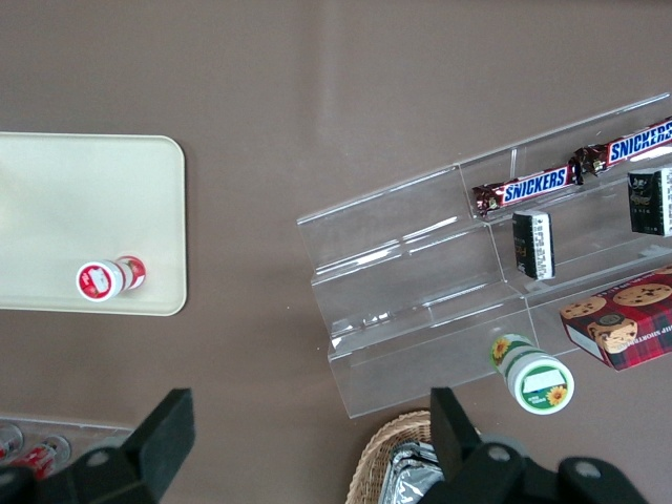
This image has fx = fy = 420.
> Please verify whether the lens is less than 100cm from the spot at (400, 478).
yes
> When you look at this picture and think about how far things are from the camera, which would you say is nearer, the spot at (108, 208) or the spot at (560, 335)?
the spot at (560, 335)
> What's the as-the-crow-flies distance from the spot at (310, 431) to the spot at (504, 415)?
29.2cm
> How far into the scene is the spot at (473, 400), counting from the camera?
62.1cm
